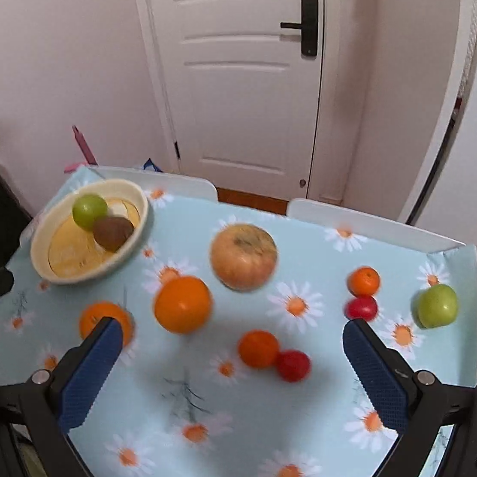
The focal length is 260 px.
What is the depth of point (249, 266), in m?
0.249
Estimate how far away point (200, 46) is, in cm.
91.0
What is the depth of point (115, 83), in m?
0.891
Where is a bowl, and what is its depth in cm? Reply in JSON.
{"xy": [126, 190], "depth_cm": 39.1}
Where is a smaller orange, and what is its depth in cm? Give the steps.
Pixel: (257, 347)
Endpoints: (237, 349), (279, 349)
Apparent span = 279 - 237 = 42 px
Physical span ≈ 3.8 cm
Distance = focal length · physical span / apparent span = 260 · 3.8 / 42 = 23.5 cm
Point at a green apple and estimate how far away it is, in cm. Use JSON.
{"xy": [438, 305], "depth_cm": 21.2}
